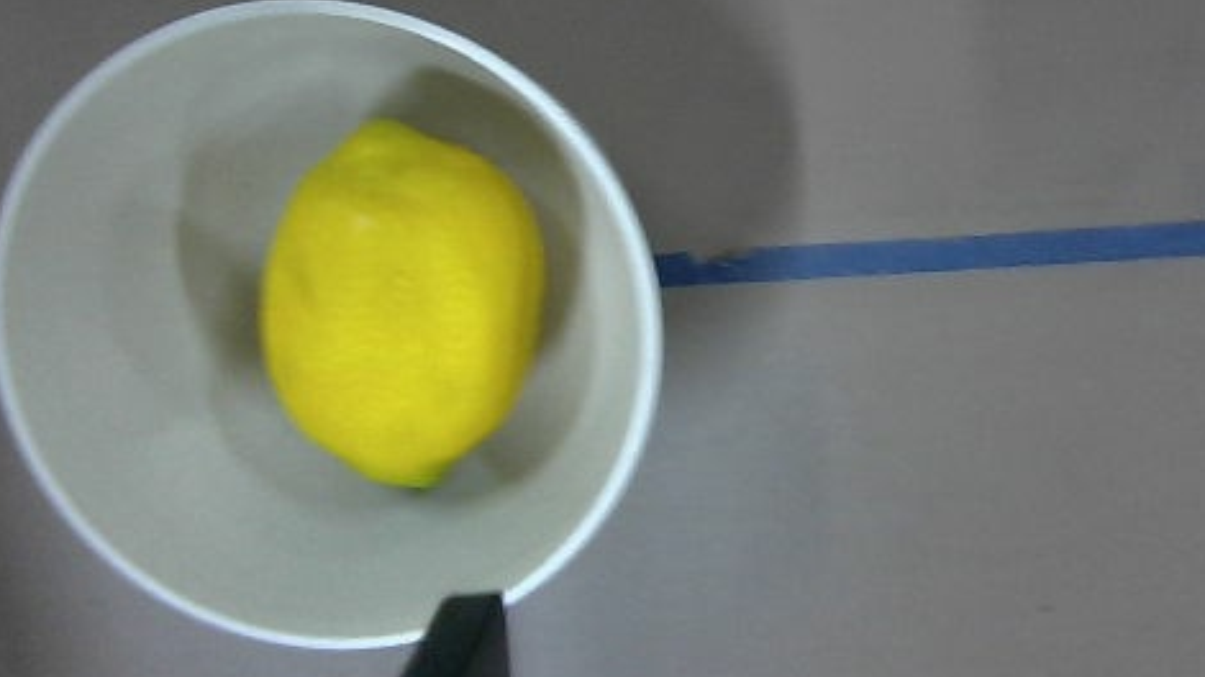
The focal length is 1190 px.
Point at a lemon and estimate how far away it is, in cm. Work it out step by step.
Position in the image: (401, 275)
Edges: (338, 458), (462, 149)
Size in pixels = √((462 - 338)² + (458 - 149)²) = 333 px
Actual size ≈ 8.0 cm
Distance = focal length × actual size / size in pixels = 1190 × 8.0 / 333 = 28.6 cm
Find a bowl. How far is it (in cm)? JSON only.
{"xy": [149, 185], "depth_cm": 29.3}
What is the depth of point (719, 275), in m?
0.332
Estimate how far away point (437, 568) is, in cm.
29.5
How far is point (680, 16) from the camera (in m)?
0.318
